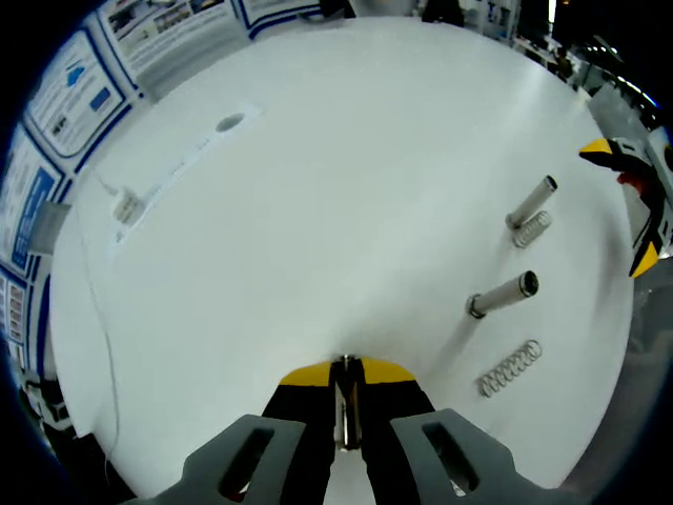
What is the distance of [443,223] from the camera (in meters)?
0.149

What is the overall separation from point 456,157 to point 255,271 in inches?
7.81

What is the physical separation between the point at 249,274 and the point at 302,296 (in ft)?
0.139

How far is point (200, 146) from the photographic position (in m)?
0.217

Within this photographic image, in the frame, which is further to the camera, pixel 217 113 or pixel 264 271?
pixel 217 113

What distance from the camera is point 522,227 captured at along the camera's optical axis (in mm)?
136

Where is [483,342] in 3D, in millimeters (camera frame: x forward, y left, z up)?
(116, -93, -55)

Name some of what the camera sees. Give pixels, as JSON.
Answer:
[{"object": "metal pin", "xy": [344, 404]}]

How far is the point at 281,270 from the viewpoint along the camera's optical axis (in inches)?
5.76

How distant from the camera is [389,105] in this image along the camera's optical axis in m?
0.208

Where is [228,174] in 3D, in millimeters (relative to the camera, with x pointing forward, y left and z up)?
(187, 109, 81)

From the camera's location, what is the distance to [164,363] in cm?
12.6

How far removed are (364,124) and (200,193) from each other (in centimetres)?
17.8

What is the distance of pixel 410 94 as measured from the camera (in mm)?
219

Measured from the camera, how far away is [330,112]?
210 millimetres

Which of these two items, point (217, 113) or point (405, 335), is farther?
point (217, 113)

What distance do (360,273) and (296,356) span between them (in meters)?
0.066

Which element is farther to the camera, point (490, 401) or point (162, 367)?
point (162, 367)
